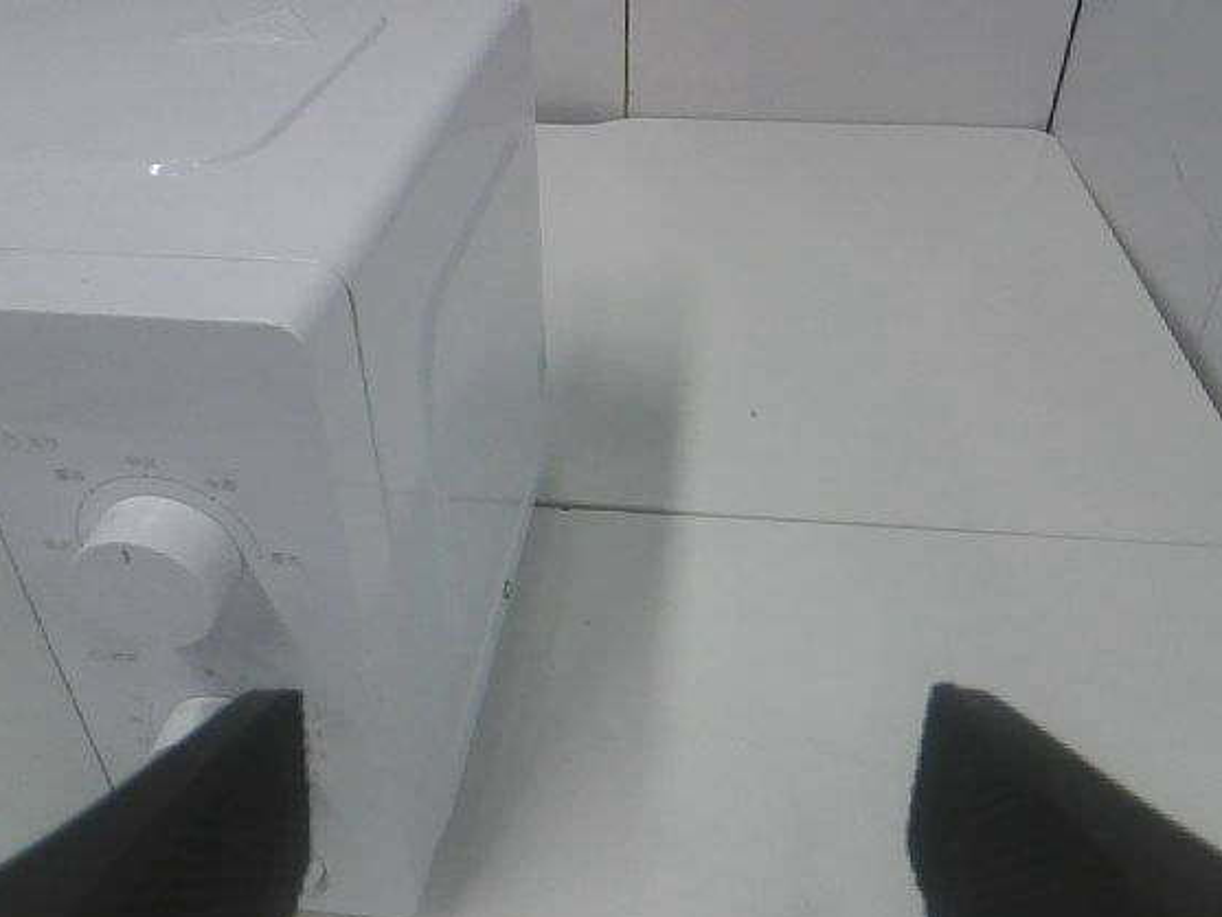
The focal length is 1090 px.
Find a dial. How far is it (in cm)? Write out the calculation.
Position in the image: (159, 567)
Edge pixels: (86, 535), (221, 613)
Apparent span = sqrt((221 - 86)**2 + (613 - 535)**2) = 156 px
Actual span ~ 3.6 cm
Depth = focal length * actual span / apparent span = 1090 * 3.6 / 156 = 25.2 cm
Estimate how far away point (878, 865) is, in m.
0.417
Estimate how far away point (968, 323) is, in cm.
74.4
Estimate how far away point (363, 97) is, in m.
0.352
